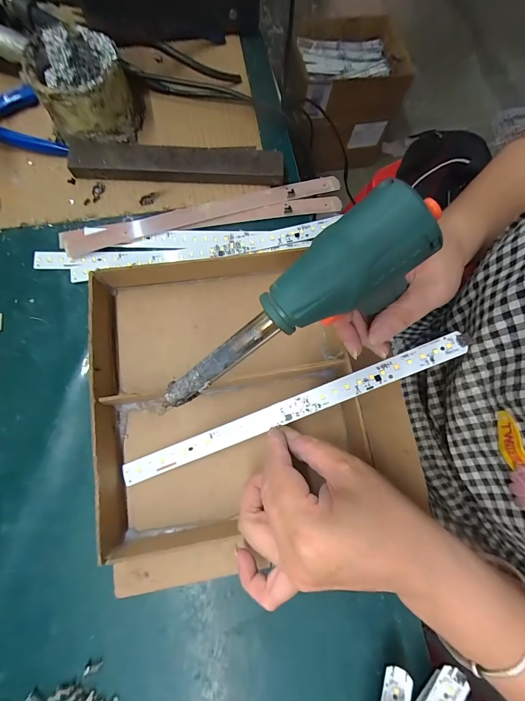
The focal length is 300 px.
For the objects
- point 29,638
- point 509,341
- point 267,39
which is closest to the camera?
point 509,341

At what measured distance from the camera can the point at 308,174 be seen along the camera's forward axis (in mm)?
629

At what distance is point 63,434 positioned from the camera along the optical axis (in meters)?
0.253

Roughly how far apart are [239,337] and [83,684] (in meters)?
0.274

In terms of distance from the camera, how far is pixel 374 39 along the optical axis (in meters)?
0.952

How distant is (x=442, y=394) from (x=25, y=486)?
0.366m

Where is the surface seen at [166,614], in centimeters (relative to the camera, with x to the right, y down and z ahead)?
(-7.3, 19.9, 22.8)

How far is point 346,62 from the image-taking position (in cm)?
93.8

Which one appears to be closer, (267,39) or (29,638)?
(29,638)

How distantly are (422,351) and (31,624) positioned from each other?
1.165 ft

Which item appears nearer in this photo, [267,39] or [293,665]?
[293,665]

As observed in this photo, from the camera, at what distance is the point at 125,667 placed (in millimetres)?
219

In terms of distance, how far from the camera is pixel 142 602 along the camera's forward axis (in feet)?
0.751

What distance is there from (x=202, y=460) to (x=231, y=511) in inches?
1.83

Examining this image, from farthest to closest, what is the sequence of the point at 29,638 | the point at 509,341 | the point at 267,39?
the point at 267,39 > the point at 29,638 > the point at 509,341

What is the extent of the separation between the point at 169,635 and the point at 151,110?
0.482m

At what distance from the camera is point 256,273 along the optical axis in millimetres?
271

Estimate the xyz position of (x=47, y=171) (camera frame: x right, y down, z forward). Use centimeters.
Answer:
(-21.4, -17.8, 30.0)

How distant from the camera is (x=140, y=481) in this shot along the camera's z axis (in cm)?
24.3

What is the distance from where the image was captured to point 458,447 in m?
0.241

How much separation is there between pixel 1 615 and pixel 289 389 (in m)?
0.275

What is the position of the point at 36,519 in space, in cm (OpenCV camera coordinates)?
(-18.0, 13.4, 24.0)

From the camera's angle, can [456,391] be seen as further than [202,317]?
No
